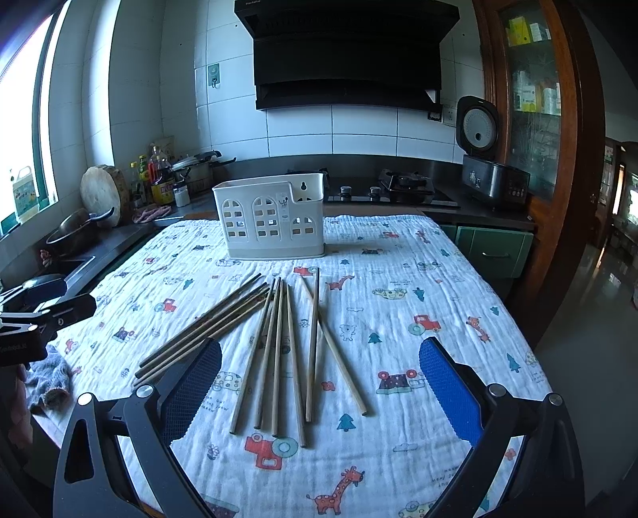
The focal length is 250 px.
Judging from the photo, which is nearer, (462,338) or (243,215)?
(462,338)

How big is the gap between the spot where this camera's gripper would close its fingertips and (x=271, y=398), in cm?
12.9

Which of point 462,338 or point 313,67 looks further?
point 313,67

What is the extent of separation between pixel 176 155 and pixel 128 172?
1.285 feet

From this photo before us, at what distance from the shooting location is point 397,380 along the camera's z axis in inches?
8.78

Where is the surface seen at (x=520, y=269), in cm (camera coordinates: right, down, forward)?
(86.0, -0.6, 78.2)

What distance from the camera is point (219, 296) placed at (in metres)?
0.358

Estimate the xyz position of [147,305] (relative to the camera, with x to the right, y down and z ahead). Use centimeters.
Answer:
(-28.7, 5.7, 34.0)

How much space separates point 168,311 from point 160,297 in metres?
0.051

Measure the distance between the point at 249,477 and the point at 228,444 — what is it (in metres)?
0.038

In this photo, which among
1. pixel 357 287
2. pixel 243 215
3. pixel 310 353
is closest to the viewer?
pixel 310 353

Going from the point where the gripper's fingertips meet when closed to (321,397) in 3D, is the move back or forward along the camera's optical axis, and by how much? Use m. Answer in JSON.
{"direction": "forward", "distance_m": 0.086}

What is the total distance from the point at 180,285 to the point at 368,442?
37.6 centimetres

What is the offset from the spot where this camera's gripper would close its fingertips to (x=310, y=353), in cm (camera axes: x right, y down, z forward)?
(-1.0, 5.3, 12.8)

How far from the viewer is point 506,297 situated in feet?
2.924

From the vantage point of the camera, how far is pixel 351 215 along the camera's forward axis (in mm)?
658

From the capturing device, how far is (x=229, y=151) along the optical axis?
3.797ft

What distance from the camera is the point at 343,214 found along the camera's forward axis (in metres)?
0.669

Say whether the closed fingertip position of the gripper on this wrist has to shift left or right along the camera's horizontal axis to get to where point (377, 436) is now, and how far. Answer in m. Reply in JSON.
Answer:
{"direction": "right", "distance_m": 0.051}

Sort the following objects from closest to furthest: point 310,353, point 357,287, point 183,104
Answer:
point 310,353, point 357,287, point 183,104

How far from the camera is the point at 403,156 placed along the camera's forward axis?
1120 mm

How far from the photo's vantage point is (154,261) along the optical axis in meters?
0.480

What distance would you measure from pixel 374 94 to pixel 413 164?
0.413 meters

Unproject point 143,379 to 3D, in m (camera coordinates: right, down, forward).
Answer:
(-0.205, 0.127, 0.214)

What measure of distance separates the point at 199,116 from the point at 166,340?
129.5 centimetres

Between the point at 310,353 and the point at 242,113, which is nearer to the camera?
the point at 310,353

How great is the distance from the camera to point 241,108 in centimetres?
102.8
